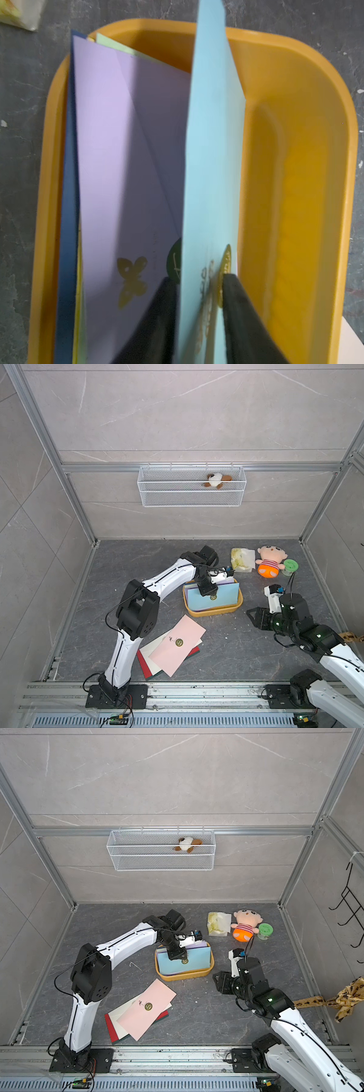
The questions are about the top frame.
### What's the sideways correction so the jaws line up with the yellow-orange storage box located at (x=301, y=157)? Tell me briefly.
For the yellow-orange storage box located at (x=301, y=157): 7.2cm right.

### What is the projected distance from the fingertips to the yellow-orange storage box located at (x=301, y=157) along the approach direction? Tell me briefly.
6.9cm forward.

